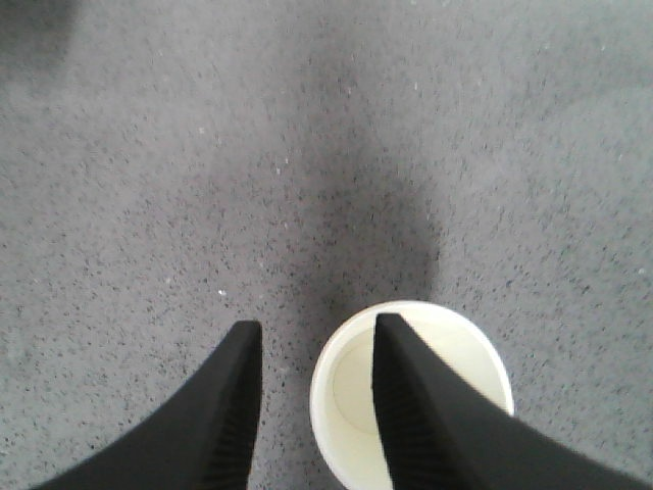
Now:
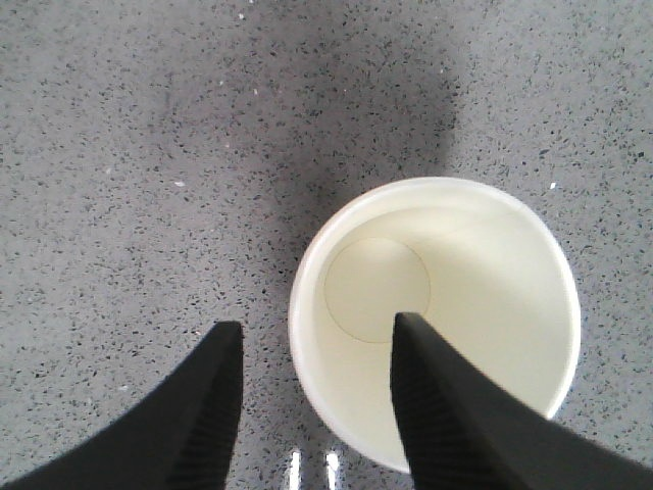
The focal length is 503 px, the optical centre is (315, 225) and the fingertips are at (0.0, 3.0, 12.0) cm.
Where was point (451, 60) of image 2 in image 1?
[435, 209]
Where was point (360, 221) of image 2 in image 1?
[363, 329]
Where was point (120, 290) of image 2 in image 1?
[168, 378]
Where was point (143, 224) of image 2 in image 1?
[191, 324]
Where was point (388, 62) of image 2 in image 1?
[387, 208]
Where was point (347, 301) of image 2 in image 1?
[351, 395]
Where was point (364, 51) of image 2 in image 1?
[369, 199]
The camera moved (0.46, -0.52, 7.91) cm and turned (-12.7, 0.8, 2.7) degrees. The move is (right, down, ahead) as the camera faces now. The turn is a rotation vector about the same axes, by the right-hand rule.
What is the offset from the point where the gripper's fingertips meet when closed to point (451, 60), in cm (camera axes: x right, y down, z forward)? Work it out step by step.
In image 1: (435, 209)
Lens distortion: small
With the camera's turn undone = (435, 209) rotated by (12.7, -0.8, -2.7) degrees = (428, 89)
Parallax in y = 89 − 60 = 29 px
Pixels from centre = 89 − 225 = -136 px
Depth = (focal length × move down − pixels from centre × move ahead) ÷ parallax = (503 × (-0.52) − (-136) × 7.91) ÷ 29 = (-261.56 − (-1075.76)) ÷ 29 = 814.2 ÷ 29 = 28.1 cm
Right of the camera = (x − centre x) × depth ÷ focal length = (451 − 315) × 28.1 ÷ 503 = 7.6 cm
Down from the camera = (y − centre y) × depth ÷ focal length = (60 − 225) × 28.1 ÷ 503 = -9.2 cm
From the fingertips = (right, down, depth) − fingertips = (7.6, -9.2, 28.1) − (0.0, 3.0, 12.0) = (7.6, -12.2, 16.1) cm
Is that point where the fingertips would close? no
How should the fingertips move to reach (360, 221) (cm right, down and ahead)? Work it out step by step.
In image 1: (363, 329)
Lens distortion: small
With the camera's turn undone = (363, 329) rotated by (12.7, -0.8, -2.7) degrees = (357, 214)
Parallax in y = 214 − 221 = -7 px, too small to triangulate
Estimated depth ≈ 15.5 cm
Right of the camera = (x − centre x) × depth ÷ focal length = (360 − 315) × 15.5 ÷ 503 = 1.4 cm
Down from the camera = (y − centre y) × depth ÷ focal length = (221 − 225) × 15.5 ÷ 503 = -0.1 cm
From the fingertips = (right, down, depth) − fingertips = (1.4, -0.1, 15.5) − (0.0, 3.0, 12.0) = (1.4, -3.1, 3.5) cm
Is that point where the fingertips would close? no
